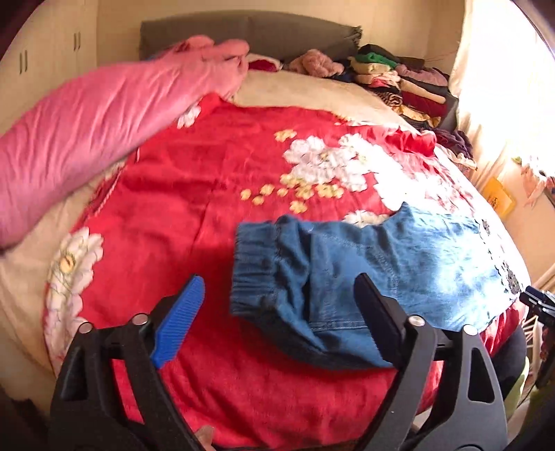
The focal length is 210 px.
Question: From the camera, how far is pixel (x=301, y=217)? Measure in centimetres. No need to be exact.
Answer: 29 centimetres or so.

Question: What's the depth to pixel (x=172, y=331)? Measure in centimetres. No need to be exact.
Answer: About 7 centimetres.

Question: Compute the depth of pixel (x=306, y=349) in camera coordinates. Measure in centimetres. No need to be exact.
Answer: Maybe 15 centimetres.

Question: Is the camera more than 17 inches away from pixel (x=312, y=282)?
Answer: No

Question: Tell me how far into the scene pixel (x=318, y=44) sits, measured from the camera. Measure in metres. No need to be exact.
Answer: It's about 1.42 metres away.

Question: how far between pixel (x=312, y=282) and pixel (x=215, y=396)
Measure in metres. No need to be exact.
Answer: I'd say 0.14 metres.

